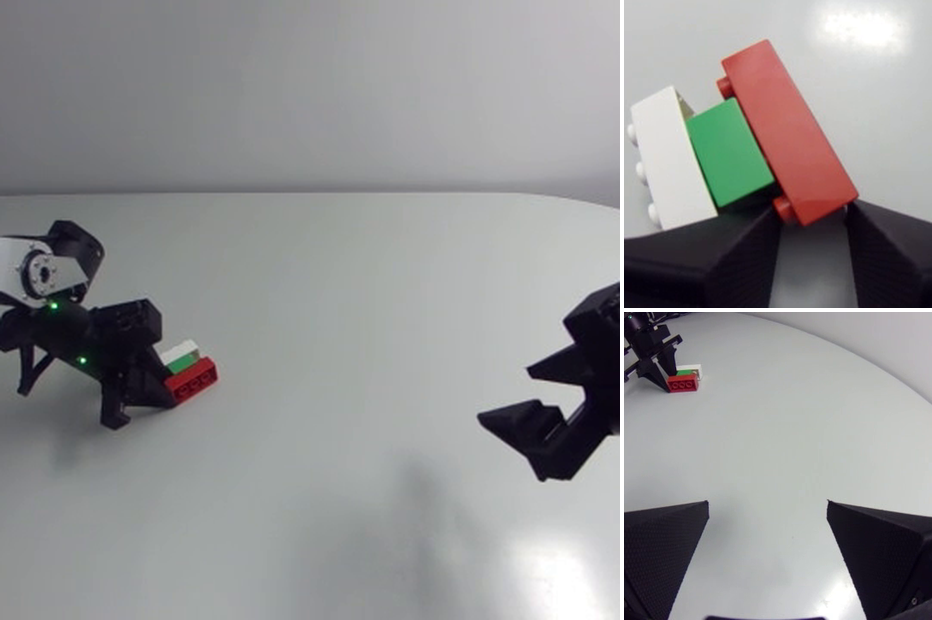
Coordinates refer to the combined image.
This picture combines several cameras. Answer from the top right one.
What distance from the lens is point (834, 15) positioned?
142 millimetres

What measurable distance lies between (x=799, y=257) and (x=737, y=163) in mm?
46

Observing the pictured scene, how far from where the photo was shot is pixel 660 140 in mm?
103

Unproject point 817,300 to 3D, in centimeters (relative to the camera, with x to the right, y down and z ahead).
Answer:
(1.4, 5.8, 11.0)

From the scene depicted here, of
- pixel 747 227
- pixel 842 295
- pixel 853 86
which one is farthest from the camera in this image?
pixel 853 86

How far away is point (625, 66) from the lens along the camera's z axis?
0.152 metres

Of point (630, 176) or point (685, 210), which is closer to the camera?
point (685, 210)

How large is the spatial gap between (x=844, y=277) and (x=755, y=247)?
48 mm

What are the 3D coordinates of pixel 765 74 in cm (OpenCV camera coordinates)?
(-0.5, -2.8, 10.6)

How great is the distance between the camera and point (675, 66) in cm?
14.7

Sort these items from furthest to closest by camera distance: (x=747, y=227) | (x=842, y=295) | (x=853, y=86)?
1. (x=853, y=86)
2. (x=842, y=295)
3. (x=747, y=227)

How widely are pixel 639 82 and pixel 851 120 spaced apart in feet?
0.361

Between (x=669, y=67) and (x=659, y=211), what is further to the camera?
(x=669, y=67)

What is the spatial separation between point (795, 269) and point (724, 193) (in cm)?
4.4

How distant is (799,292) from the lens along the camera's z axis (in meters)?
0.112

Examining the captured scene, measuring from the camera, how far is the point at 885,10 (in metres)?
0.139

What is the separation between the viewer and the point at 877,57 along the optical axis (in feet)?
0.435

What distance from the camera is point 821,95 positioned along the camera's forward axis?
0.131 m

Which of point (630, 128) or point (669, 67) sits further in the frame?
point (669, 67)

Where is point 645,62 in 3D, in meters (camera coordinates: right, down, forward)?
(-0.074, -0.048, 0.151)

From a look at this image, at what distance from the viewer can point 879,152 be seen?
0.121 metres

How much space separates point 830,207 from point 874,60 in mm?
77

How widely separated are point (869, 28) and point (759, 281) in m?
0.123
